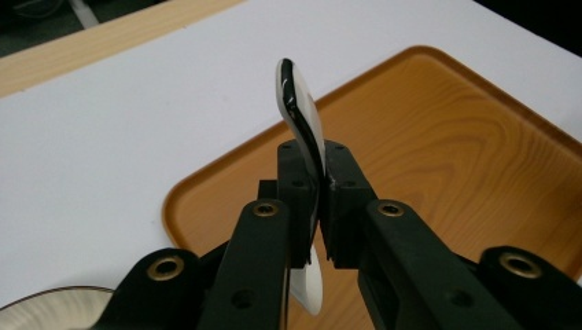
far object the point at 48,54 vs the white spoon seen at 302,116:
the point at 48,54
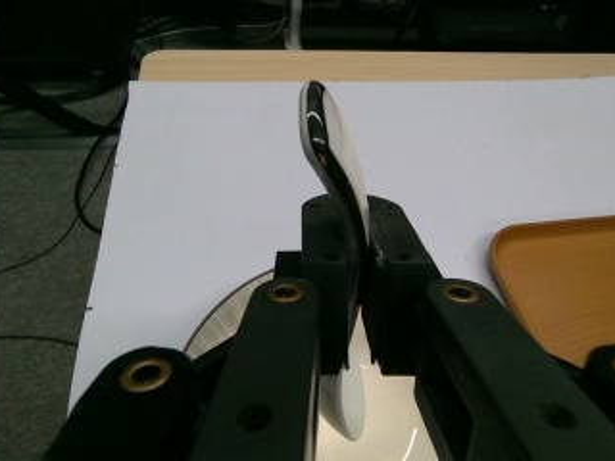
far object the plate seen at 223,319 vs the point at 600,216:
the point at 600,216
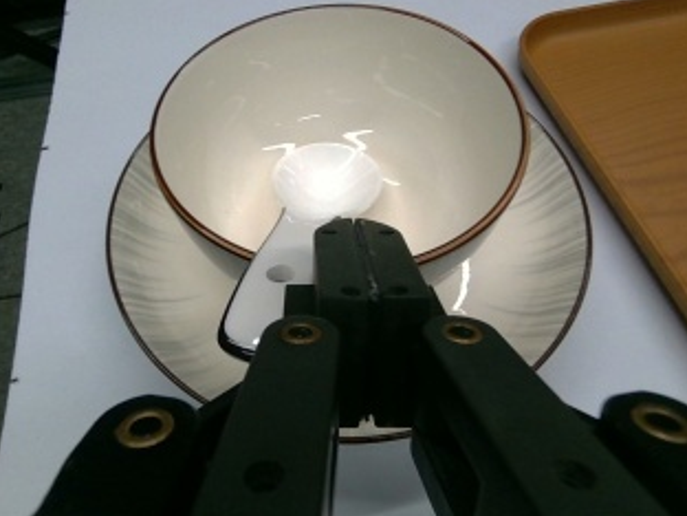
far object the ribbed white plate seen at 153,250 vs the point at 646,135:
the point at 646,135
